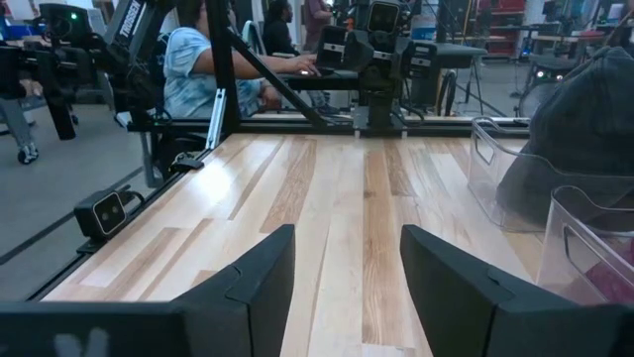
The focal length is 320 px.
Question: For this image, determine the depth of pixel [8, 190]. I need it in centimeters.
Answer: 239.2 centimeters

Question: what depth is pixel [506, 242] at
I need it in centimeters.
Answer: 38.6 centimeters

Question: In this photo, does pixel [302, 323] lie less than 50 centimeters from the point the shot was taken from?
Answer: Yes

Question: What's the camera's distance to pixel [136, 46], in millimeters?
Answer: 777 millimeters

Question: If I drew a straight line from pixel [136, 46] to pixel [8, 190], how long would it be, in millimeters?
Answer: 2513 millimeters

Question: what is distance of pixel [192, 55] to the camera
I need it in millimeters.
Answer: 939 millimeters

